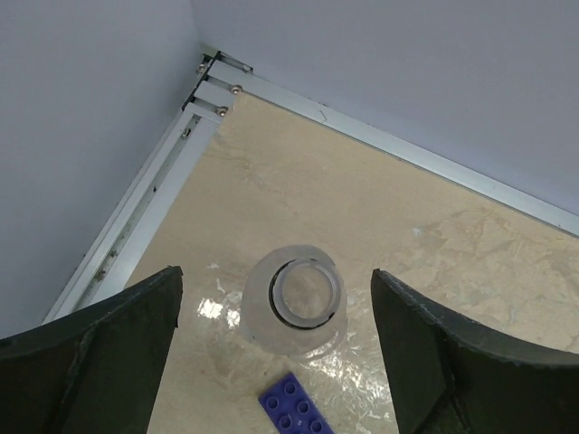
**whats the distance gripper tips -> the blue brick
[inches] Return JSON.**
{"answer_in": 6.0}

